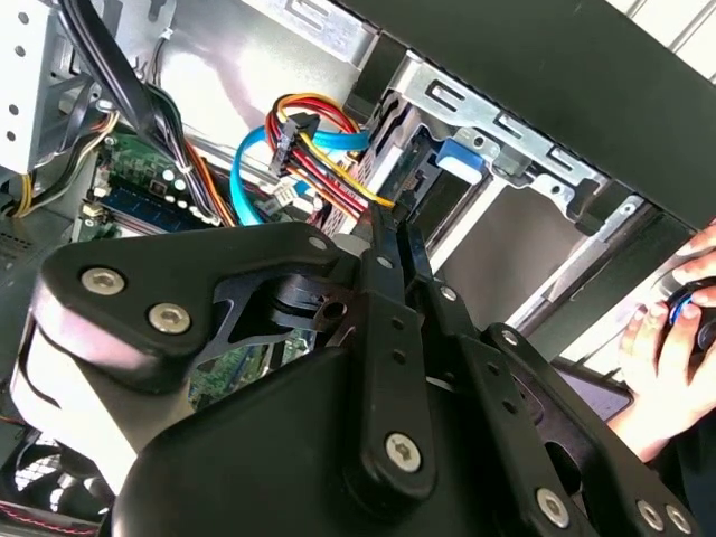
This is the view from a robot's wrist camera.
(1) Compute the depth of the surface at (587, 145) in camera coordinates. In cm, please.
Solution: 13.9
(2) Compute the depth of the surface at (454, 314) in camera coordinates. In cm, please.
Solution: 11.7
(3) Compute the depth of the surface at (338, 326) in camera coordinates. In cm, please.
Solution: 11.1
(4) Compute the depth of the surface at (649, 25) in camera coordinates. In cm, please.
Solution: 27.8
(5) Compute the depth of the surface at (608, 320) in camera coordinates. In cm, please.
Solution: 40.8
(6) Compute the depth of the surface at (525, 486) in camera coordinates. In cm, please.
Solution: 6.7
